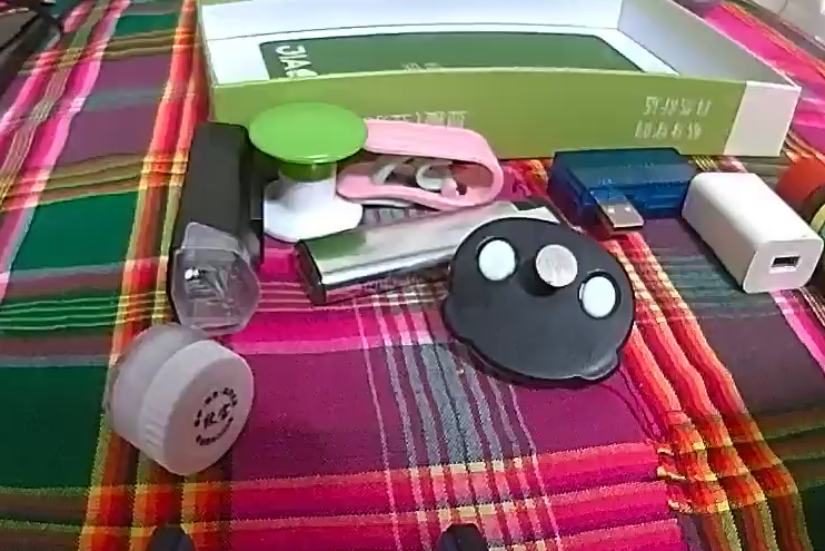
Moving the green round lid horizontally to reach the white charger: right or left? Answer: right
Down or up: in the picture, where is the pink stapler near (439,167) compared with the white cap near (180,393)? Answer: up
To get to the white cap near (180,393), which way along the depth axis does the pink stapler move, closer to the camera or farther from it? Answer: closer
To bring the pink stapler to the green round lid, should the robot move it toward the left or the right side of the image? Answer: left
